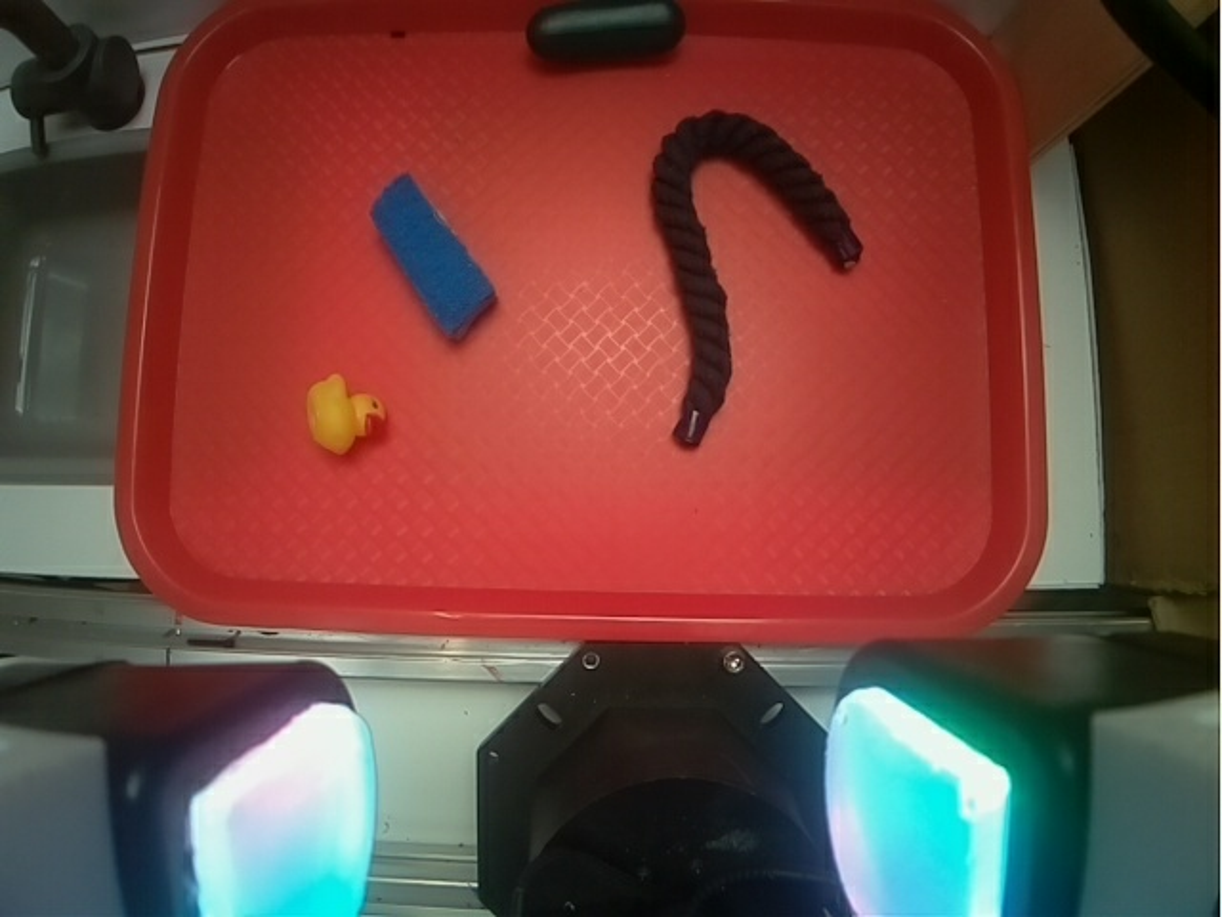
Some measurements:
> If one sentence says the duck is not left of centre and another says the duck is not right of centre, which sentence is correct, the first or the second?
the second
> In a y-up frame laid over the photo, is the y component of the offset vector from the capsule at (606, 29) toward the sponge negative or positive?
negative
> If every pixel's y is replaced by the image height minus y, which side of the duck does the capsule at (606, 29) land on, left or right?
right
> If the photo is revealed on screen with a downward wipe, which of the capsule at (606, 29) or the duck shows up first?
the capsule
